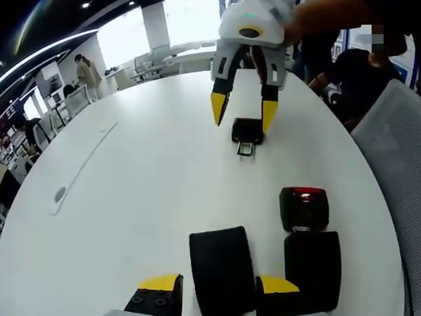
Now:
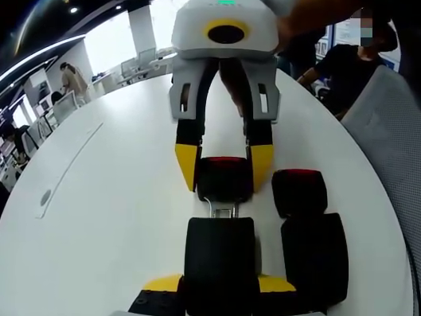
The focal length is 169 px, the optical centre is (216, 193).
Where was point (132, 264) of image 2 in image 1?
[146, 265]
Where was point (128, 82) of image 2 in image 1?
[141, 77]
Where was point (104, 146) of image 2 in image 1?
[119, 147]
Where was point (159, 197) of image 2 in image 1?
[174, 203]
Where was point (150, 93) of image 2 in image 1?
[163, 94]
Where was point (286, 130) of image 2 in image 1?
[297, 141]
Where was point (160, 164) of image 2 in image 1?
[175, 171]
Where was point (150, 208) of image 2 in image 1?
[165, 213]
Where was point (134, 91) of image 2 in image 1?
[148, 90]
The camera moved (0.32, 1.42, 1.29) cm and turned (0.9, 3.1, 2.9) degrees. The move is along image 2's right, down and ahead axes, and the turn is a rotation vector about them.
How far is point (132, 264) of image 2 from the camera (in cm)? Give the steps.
In image 1: (146, 265)
Lens distortion: too large to triangulate
Depth ≈ 13.9 cm
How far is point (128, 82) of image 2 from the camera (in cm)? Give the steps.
In image 1: (141, 77)
Lens distortion: too large to triangulate
Depth ≈ 317.2 cm
